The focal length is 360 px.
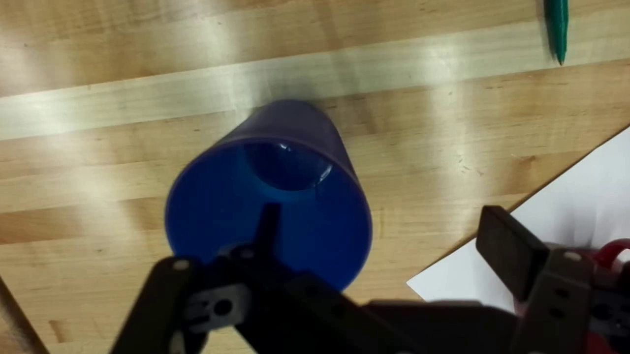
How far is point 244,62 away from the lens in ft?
0.681

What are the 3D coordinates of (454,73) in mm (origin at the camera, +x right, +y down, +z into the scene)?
(79, -59, 206)

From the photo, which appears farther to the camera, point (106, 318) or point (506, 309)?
point (106, 318)

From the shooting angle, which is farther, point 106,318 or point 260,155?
point 106,318

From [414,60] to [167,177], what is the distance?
0.171 meters

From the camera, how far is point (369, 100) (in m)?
0.215

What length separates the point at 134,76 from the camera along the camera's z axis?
213 mm

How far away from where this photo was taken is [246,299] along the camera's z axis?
114 mm

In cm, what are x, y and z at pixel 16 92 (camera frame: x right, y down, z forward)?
(-18.1, -5.1, 21.9)

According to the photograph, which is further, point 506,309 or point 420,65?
point 506,309

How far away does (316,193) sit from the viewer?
0.224 metres

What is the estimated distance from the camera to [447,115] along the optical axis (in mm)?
216

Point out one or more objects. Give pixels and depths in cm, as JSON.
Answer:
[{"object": "white paper sheet", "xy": [590, 197], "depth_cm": 23.0}, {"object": "green pen", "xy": [558, 29], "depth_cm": 18.6}]

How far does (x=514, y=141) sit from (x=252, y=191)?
16.2 centimetres

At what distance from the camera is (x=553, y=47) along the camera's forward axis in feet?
0.646

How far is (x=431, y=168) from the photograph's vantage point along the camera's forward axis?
0.231 m

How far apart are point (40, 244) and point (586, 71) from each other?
37.6cm

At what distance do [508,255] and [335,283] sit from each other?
0.220 feet
